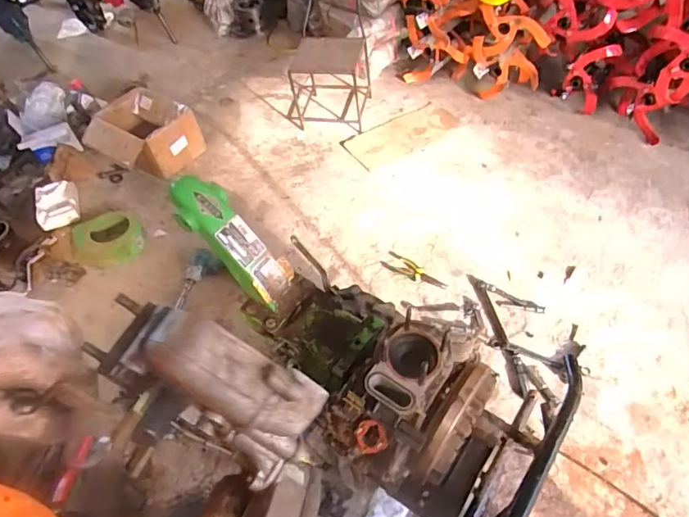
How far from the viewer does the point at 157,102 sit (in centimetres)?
208.6

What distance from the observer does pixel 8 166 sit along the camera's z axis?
89.56 inches

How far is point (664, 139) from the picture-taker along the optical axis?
1.982 meters

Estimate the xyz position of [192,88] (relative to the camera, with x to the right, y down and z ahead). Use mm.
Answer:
(-757, -848, 2429)

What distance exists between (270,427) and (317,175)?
1769 mm

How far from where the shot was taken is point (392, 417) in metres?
0.746

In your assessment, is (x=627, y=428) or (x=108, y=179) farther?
(x=108, y=179)

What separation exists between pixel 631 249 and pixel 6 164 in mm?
2679

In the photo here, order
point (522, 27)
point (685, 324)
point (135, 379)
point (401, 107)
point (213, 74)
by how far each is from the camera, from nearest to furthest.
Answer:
point (135, 379) → point (685, 324) → point (522, 27) → point (401, 107) → point (213, 74)

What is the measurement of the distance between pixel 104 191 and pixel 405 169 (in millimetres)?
1292

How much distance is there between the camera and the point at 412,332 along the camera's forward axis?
80.2cm

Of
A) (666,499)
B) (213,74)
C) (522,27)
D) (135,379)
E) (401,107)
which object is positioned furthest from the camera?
(213,74)

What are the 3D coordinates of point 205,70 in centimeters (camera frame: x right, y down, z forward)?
(-70.4, -95.3, 247.2)

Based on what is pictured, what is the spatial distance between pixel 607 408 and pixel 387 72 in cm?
173.5

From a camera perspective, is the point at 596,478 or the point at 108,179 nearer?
the point at 596,478

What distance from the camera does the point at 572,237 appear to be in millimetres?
1753

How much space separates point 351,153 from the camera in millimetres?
2072

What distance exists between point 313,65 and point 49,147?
1.238 metres

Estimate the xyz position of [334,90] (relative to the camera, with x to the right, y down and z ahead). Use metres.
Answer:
(-0.046, -0.798, 2.314)

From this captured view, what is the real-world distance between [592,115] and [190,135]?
5.739 ft

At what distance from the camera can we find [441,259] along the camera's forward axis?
1.748 meters

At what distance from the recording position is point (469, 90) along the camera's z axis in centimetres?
227.8

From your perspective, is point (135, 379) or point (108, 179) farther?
point (108, 179)
